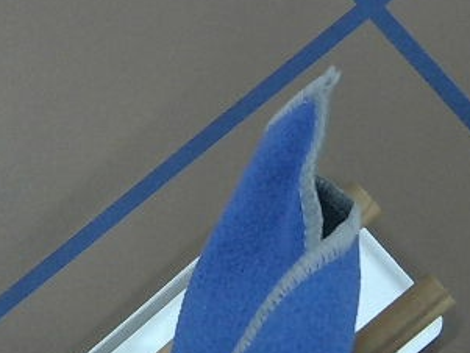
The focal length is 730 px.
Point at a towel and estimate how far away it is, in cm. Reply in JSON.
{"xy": [266, 327], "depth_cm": 17.4}
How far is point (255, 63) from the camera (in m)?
0.39
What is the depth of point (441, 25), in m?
0.38
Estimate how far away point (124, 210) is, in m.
0.39
